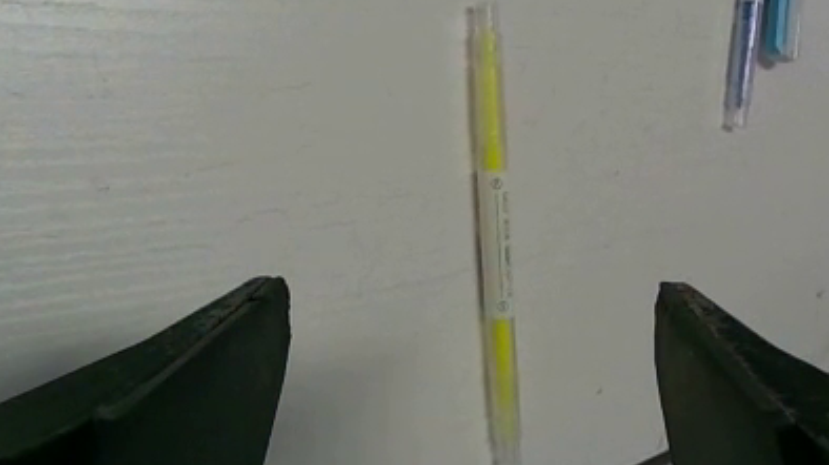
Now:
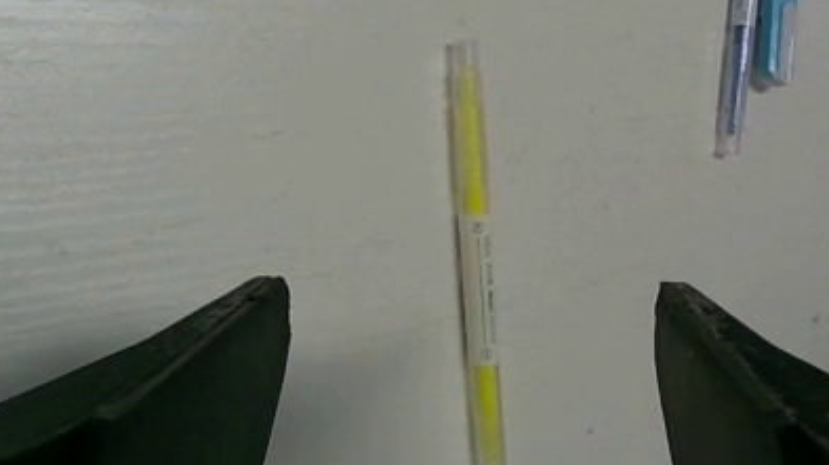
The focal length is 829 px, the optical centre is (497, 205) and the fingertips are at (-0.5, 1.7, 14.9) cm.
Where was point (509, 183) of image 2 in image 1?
[526, 143]
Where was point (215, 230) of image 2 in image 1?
[246, 174]
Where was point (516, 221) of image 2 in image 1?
[532, 181]
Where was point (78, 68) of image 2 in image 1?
[124, 12]
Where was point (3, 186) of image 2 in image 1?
[51, 121]
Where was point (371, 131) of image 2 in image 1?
[395, 87]
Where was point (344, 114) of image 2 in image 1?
[369, 69]
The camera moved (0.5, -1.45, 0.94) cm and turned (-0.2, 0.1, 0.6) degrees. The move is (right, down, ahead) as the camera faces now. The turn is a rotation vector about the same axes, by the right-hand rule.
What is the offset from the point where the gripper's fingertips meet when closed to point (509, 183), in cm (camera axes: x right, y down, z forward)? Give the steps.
Match in image 1: (526, 143)
Lens distortion: small
With the camera's turn undone = (526, 143) rotated by (0.2, -0.1, -0.6) degrees = (524, 140)
Disparity in y = 140 - 183 = -43 px
Pixels from centre = 140 - 205 = -65 px
Depth = (focal length · move down - pixels from centre · move ahead) / disparity = (829 · (-1.45) - (-65) · 0.94) / (-43) = (-1202.05 - (-61.1)) / (-43) = -1140.95 / (-43) = 26.5 cm
Right of the camera = (x - centre x) · depth / focal length = (509 - 497) · 26.5 / 829 = 0.4 cm
Down from the camera = (y - centre y) · depth / focal length = (183 - 205) · 26.5 / 829 = -0.7 cm
Offset = (right, down, depth) - fingertips = (0.4, -0.7, 26.5) - (-0.5, 1.7, 14.9) = (0.9, -2.4, 11.6) cm
Would closing now pinch that exact spot? no
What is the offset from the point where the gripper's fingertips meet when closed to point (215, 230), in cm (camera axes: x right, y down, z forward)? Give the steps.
Match in image 1: (246, 174)
Lens distortion: small
With the camera's turn undone = (246, 174) rotated by (0.2, -0.1, -0.6) degrees = (244, 174)
Disparity in y = 174 - 230 = -56 px
Pixels from centre = 174 - 205 = -31 px
Depth = (focal length · move down - pixels from centre · move ahead) / disparity = (829 · (-1.45) - (-31) · 0.94) / (-56) = (-1202.05 - (-29.14)) / (-56) = -1172.91 / (-56) = 20.9 cm
Right of the camera = (x - centre x) · depth / focal length = (215 - 497) · 20.9 / 829 = -7.1 cm
Down from the camera = (y - centre y) · depth / focal length = (230 - 205) · 20.9 / 829 = 0.6 cm
Offset = (right, down, depth) - fingertips = (-7.1, 0.6, 20.9) - (-0.5, 1.7, 14.9) = (-6.6, -1.1, 6.0) cm
Would closing now pinch that exact spot? no
